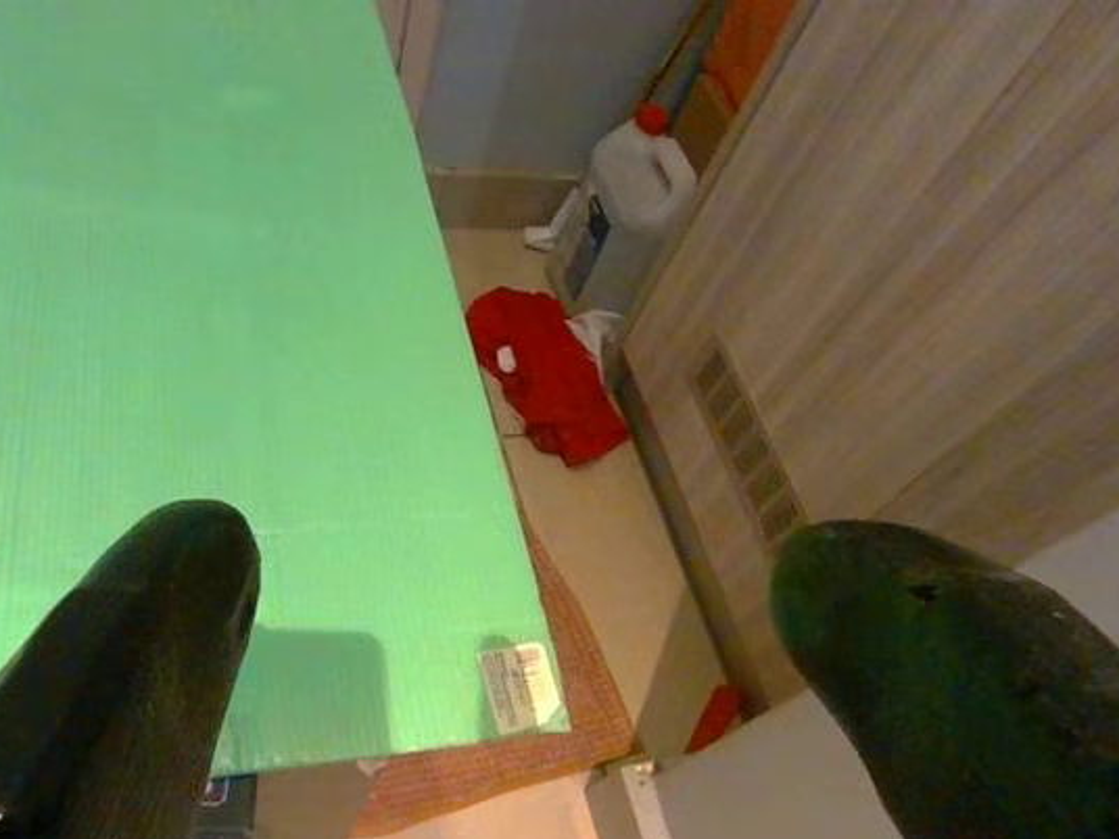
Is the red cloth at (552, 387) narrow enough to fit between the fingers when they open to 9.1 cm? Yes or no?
No

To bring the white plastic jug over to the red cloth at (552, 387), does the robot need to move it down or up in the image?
Down

